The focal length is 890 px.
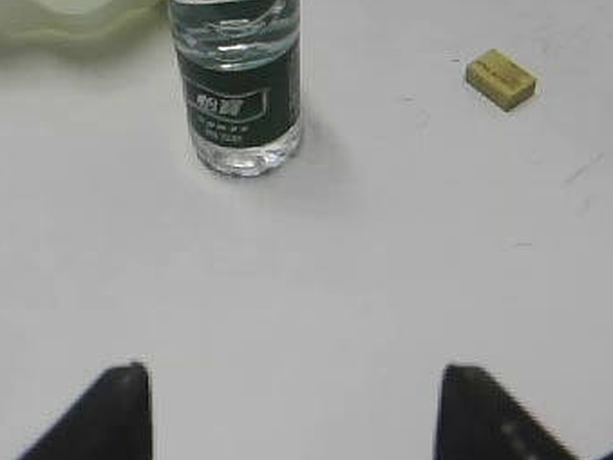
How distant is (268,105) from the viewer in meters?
0.411

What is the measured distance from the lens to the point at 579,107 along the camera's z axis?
0.474 meters

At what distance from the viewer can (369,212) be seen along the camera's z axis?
0.436 m

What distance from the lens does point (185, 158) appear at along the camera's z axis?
45.7 cm

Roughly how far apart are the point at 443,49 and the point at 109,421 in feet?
1.418

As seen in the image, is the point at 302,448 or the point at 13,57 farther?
the point at 13,57

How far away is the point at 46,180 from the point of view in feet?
1.474

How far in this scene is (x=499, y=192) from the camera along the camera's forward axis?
44.2 cm

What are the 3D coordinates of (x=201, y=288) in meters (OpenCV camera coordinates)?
(-0.049, 0.027, 0.411)

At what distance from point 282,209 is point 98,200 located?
3.65 inches

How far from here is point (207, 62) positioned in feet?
1.262

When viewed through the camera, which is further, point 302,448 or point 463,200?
point 463,200

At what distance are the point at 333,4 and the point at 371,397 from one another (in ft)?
0.826

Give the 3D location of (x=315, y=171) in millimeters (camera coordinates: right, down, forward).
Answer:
(5, -30, 451)

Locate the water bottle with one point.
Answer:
(234, 13)

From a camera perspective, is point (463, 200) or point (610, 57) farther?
point (610, 57)

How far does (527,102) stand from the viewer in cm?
47.7

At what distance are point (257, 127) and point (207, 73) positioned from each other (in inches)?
1.63
